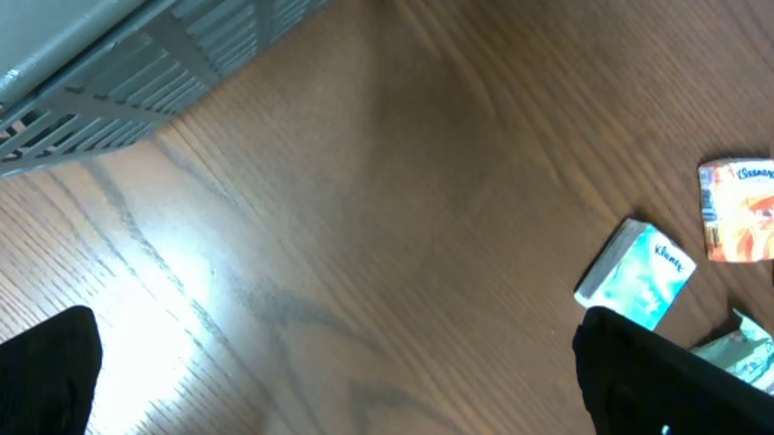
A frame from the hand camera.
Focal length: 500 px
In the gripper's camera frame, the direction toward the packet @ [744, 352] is down.
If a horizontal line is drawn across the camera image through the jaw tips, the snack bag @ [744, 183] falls above it.
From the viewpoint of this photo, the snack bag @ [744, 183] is 353 mm away.
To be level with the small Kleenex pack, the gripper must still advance 208 mm.
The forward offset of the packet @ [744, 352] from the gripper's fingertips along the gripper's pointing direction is 189 mm.
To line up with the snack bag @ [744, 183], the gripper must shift right.
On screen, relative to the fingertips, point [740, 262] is higher.
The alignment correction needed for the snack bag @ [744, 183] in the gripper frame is 297 mm to the right and 97 mm down.
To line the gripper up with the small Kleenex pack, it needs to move 219 mm to the right.
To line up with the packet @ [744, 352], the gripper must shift right.
